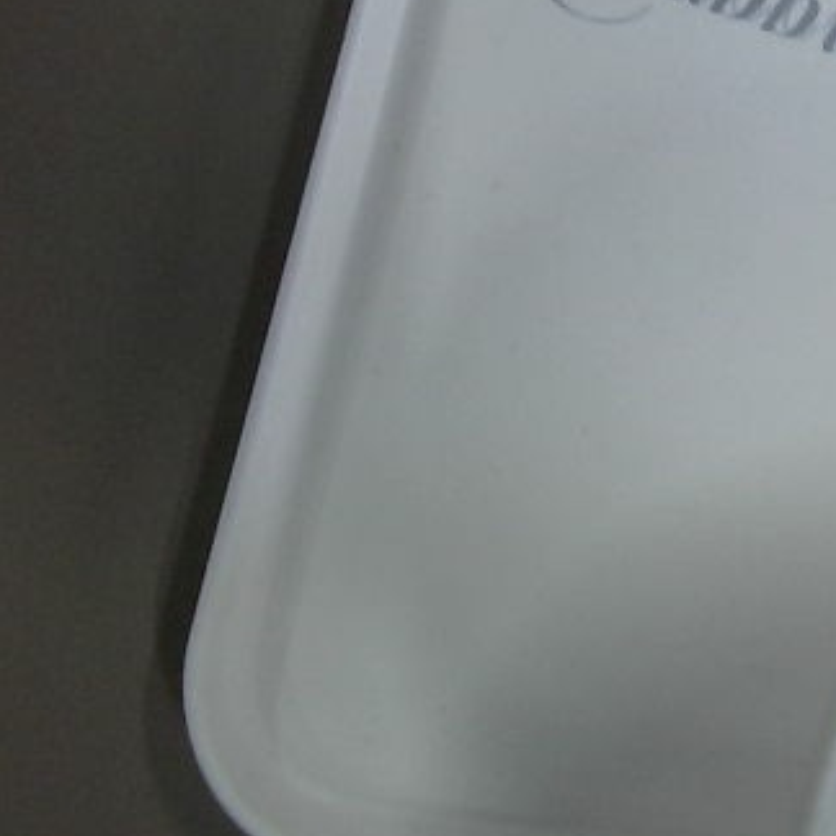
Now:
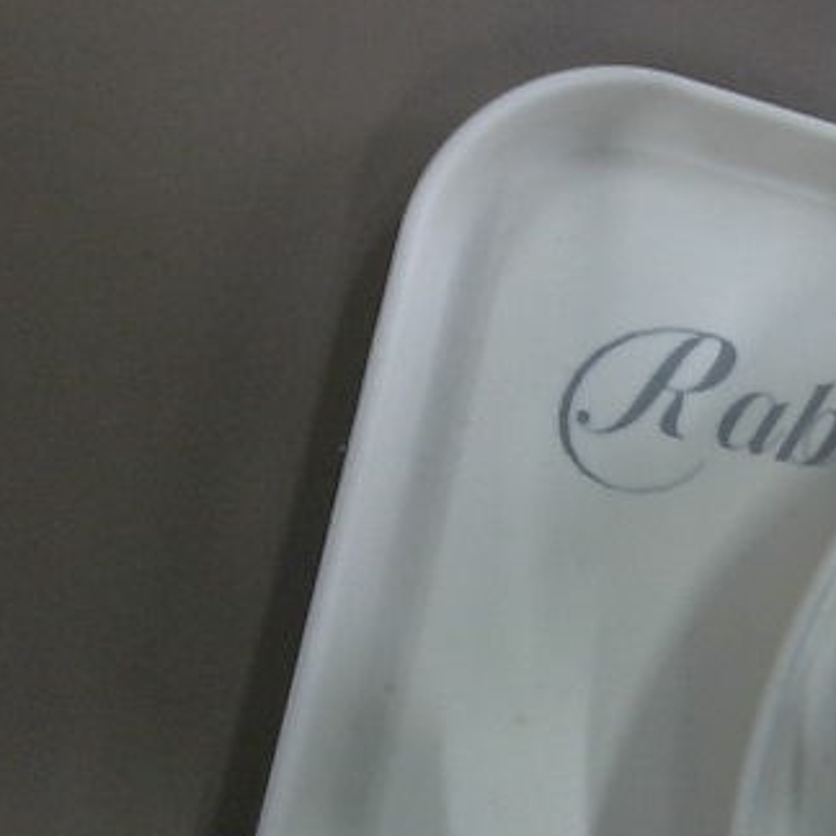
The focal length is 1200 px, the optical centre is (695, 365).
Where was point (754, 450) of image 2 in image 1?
[693, 1]
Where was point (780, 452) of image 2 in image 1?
[713, 5]
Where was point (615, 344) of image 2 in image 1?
out of view
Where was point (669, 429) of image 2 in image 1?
out of view
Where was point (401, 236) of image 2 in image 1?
out of view
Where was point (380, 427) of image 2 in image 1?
out of view
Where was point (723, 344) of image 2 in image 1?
out of view
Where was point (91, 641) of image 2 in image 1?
[160, 78]
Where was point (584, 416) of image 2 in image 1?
out of view
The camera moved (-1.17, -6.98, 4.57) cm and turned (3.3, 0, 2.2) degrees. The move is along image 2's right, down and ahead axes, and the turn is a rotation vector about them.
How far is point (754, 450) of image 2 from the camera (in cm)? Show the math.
In image 1: (693, 1)
Lens distortion: small
With the camera's turn undone = (693, 1) rotated by (-3.3, 0, -2.2) degrees = (681, 76)
Parallax in y = 76 − 450 = -374 px
Pixels from centre = 76 − 365 = -289 px
Depth = (focal length × move down − pixels from centre × move ahead) ÷ parallax = (1200 × (-6.98) − (-289) × 4.57) ÷ (-374) = (-8376 − (-1320.73)) ÷ (-374) = -7055.27 ÷ (-374) = 18.9 cm
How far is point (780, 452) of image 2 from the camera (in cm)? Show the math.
In image 1: (713, 5)
Lens distortion: small
With the camera's turn undone = (713, 5) rotated by (-3.3, 0, -2.2) degrees = (700, 79)
Parallax in y = 79 − 452 = -373 px
Pixels from centre = 79 − 365 = -286 px
Depth = (focal length × move down − pixels from centre × move ahead) ÷ parallax = (1200 × (-6.98) − (-286) × 4.57) ÷ (-373) = (-8376 − (-1307.02)) ÷ (-373) = -7068.98 ÷ (-373) = 19.0 cm
